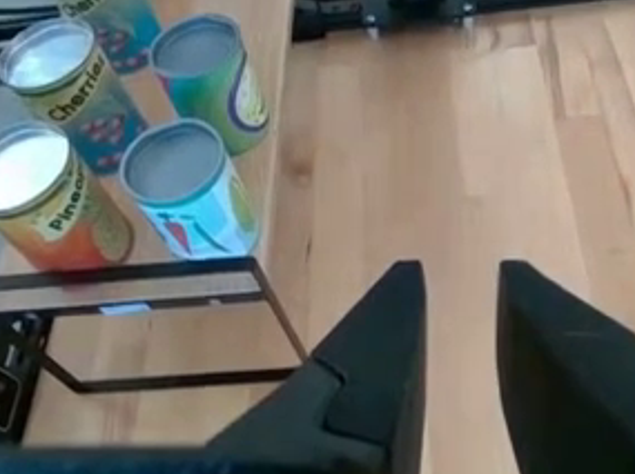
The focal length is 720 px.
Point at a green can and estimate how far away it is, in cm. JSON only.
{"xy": [197, 52], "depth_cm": 49.2}
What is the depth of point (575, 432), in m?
0.072
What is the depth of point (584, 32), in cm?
77.7
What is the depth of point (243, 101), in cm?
51.3
